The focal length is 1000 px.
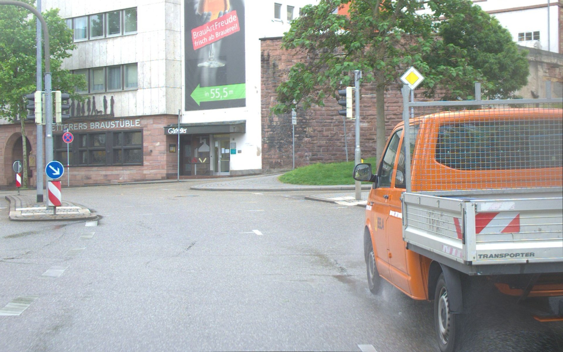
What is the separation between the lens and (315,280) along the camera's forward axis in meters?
12.1

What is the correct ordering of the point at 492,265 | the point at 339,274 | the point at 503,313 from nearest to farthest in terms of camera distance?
the point at 492,265 < the point at 503,313 < the point at 339,274

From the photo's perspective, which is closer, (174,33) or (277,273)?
(277,273)

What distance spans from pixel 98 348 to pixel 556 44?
64083mm

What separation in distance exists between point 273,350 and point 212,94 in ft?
166

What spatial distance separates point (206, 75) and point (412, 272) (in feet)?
165

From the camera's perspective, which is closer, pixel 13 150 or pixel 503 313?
pixel 503 313

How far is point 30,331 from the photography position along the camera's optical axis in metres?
8.92

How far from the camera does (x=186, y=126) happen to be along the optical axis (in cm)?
5321

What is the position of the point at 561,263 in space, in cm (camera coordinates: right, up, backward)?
(168, -54, -601)

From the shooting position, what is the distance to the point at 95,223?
2189 cm

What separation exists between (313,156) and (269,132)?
312 cm

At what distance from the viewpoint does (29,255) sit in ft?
51.3

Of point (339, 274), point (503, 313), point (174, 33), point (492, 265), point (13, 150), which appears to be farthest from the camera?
point (13, 150)

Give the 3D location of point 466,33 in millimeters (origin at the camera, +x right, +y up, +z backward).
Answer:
(7979, 5904, -42926)

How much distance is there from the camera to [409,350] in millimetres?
7988

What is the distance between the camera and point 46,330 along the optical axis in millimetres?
8956

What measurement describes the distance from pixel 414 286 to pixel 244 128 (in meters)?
47.1

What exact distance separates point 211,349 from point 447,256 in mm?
2083

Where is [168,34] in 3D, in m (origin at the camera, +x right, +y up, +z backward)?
(-6.51, 7.99, -58.60)

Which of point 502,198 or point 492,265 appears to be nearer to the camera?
point 492,265

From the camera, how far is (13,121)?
224 ft

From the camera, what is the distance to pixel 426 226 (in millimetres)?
7998
